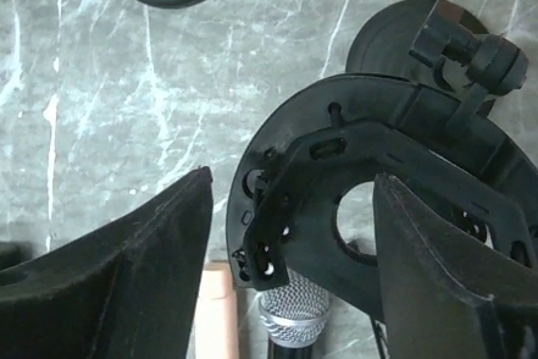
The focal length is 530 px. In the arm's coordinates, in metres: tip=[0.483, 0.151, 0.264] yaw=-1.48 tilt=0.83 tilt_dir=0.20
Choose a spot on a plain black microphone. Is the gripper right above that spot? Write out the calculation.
Plain black microphone: at (292, 304)
Going straight down, the gripper lands at: (297, 172)
Gap right in the picture ≈ -0.034 m
Gap up in the picture ≈ -0.122 m
Picture right, in the arm's axes = (cos(yaw), sin(yaw)) = (cos(-1.48), sin(-1.48)) = (0.091, -0.996)
Picture up, in the arm's axes = (-sin(yaw), cos(yaw)) = (0.996, 0.091)
Move = gap right * picture right + gap up * picture up = -0.034 * (0.091, -0.996) + (-0.122) * (0.996, 0.091) = (-0.125, 0.023) m
New position = tip + move = (0.483, 0.151) + (-0.125, 0.023) = (0.358, 0.174) m
Distance to move = sqrt((-0.125)^2 + 0.023^2) = 0.127 m
Lined up (within 0.02 m)? 0.127 >= 0.02, so no
